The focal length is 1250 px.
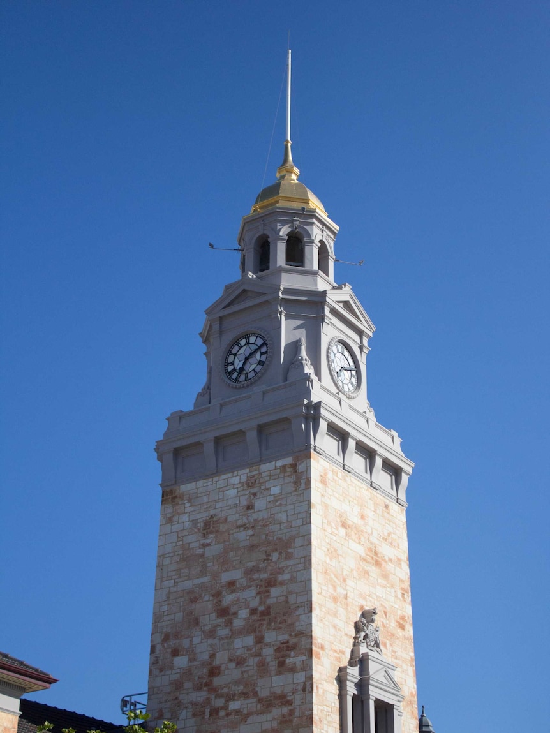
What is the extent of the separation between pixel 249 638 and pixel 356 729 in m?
4.65

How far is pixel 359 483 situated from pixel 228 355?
291 inches

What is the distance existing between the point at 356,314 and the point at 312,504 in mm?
10401

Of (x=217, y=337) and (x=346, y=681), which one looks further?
(x=217, y=337)

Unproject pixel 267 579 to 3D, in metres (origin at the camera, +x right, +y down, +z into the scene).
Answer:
(-0.27, 7.34, 42.97)

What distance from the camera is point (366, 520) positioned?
46.5m

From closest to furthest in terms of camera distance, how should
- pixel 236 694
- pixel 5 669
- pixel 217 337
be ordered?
pixel 5 669 < pixel 236 694 < pixel 217 337

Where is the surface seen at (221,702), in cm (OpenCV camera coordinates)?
(-182, 1133, 4212)

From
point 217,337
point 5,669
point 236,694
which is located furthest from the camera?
point 217,337

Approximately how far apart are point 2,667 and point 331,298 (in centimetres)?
2028

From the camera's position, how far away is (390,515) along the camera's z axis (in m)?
48.3

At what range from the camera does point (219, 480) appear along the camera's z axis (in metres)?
46.4

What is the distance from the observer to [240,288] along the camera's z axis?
49969mm

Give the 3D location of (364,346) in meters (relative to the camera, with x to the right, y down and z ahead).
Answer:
(3.64, -0.84, 51.06)

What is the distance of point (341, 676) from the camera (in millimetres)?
41562

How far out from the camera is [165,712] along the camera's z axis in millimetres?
43500

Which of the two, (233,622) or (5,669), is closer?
(5,669)

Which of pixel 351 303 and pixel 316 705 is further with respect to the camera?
pixel 351 303

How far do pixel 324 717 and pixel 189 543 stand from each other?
8.87m

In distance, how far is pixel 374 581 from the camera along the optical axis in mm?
45719

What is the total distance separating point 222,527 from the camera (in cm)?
4528

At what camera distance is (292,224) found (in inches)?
2048

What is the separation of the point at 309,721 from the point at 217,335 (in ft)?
55.0
